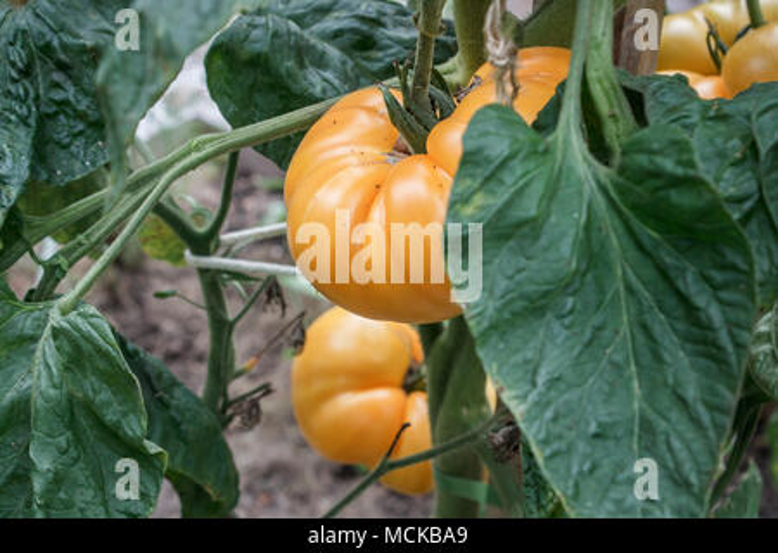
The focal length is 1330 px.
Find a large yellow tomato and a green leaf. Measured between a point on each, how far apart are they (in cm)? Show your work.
Large yellow tomato: at (388, 194), depth ≈ 43.4 cm
Green leaf: at (607, 308), depth ≈ 38.6 cm
Difference across the image ≈ 7.3 cm
Depth difference = 43.4 - 38.6 = 4.8 cm
Distance = √(difference across the image² + depth difference²) = √(7.3² + 4.8²) = 8.7 cm
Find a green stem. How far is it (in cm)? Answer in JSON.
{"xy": [142, 189], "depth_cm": 49.6}
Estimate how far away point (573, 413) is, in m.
0.377
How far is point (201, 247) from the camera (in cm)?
63.6
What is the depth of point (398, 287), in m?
0.429
